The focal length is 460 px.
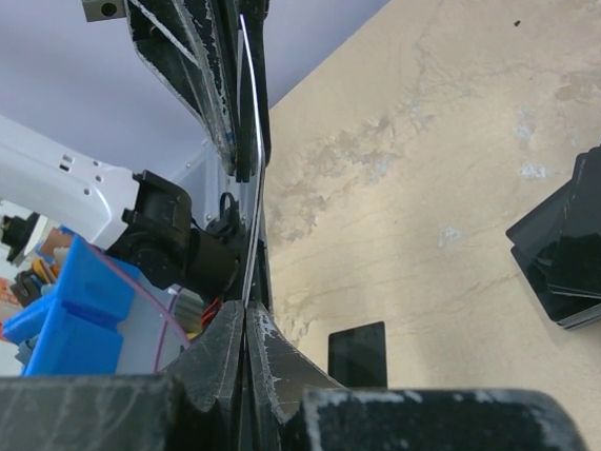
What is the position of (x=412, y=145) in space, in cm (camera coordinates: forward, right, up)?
(41.8, 9.7, 7.0)

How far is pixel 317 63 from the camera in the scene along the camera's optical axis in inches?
25.18

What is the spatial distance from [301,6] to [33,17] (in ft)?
1.108

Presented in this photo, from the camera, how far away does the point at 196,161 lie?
724 mm

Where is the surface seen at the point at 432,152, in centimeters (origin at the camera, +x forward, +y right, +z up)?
(39.8, 10.9, 6.1)

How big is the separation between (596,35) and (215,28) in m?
0.319

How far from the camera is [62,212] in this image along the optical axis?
37.6 centimetres

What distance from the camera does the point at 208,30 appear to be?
139mm

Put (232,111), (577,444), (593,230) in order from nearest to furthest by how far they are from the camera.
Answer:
(577,444) → (232,111) → (593,230)

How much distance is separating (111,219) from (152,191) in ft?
0.171

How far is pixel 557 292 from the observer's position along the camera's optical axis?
0.825 ft

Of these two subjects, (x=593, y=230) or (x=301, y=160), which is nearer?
(x=593, y=230)

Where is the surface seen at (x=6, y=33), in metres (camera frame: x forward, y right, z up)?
(0.546, -0.375, 0.246)

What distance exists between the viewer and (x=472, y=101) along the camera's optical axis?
0.394 meters

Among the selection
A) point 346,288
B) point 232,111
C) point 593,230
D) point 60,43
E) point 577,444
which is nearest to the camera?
point 577,444

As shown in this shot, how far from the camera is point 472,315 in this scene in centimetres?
30.9

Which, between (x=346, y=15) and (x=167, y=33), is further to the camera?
(x=346, y=15)

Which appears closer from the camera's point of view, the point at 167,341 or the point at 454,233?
the point at 454,233

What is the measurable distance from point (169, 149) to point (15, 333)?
1.205ft

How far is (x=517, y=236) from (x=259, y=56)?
0.212 metres

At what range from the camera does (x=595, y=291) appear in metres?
0.239

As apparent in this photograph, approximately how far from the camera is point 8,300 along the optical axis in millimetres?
776

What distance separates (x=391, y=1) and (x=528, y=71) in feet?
0.802
